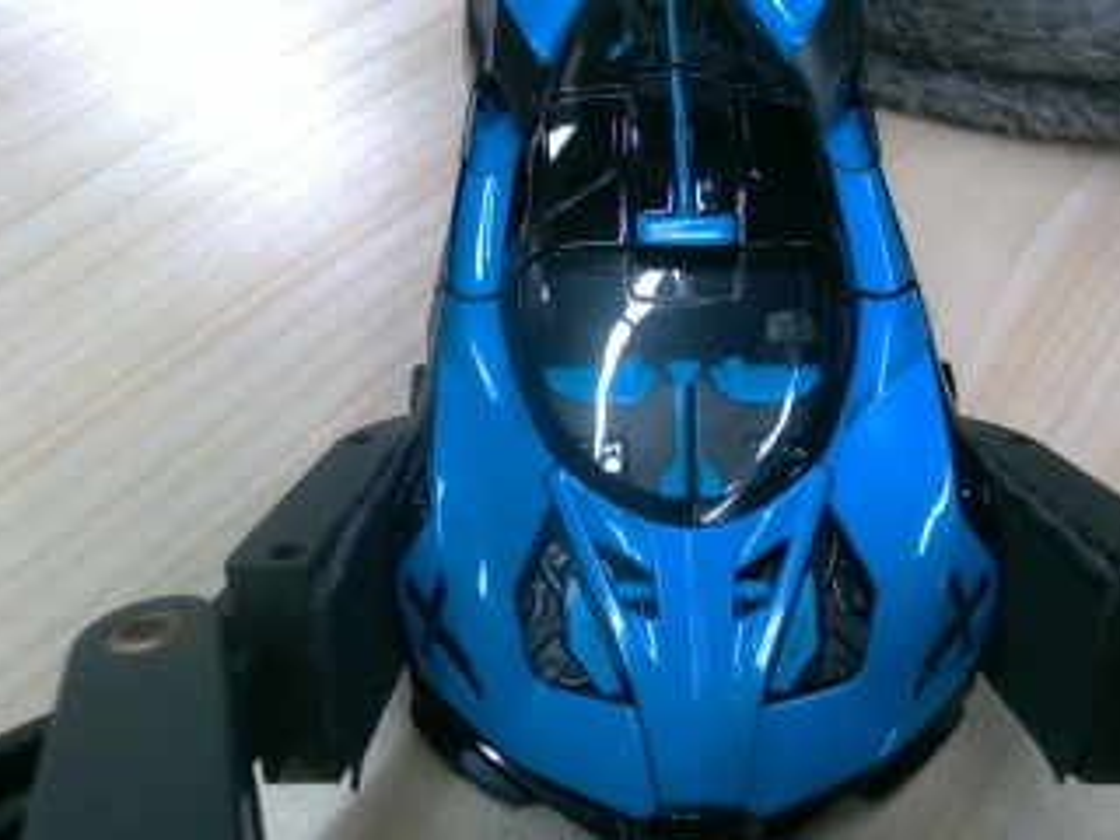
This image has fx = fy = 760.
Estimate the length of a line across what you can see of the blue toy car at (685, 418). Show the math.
True span ≈ 5.7 cm
Endpoints: (418, 418), (957, 418)
Span in pixels = 957 − 418 = 539 px
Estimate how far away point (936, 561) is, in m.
0.07
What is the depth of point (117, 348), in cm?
12.4
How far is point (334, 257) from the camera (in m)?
0.13
